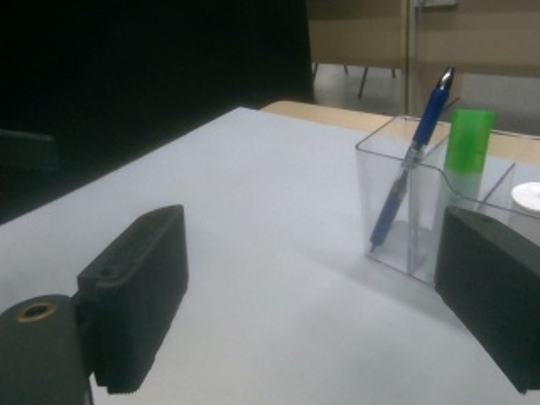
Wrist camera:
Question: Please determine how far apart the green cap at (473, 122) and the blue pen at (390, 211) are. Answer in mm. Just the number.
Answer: 77

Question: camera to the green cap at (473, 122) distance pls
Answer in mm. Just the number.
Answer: 230

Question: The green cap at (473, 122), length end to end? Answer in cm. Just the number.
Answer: 4.0

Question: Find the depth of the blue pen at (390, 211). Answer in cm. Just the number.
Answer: 25.8

